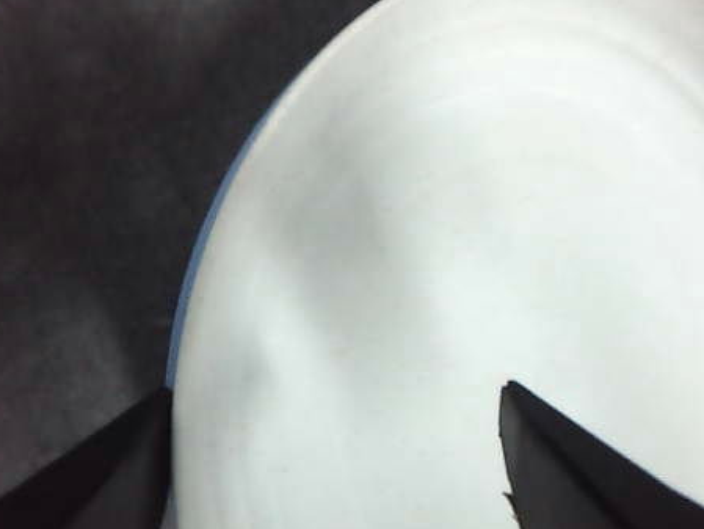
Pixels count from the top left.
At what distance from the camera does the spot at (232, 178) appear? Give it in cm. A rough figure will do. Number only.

13

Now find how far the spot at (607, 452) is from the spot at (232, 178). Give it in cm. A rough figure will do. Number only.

7

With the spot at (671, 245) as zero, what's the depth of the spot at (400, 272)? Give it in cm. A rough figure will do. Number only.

-4

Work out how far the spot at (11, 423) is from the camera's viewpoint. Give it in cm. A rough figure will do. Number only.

15

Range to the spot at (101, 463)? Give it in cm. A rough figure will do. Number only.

10

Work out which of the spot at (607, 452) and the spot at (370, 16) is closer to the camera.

spot at (607, 452)

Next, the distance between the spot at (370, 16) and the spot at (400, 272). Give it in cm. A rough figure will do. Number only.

6

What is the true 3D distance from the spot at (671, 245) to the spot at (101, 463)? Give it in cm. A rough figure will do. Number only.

16

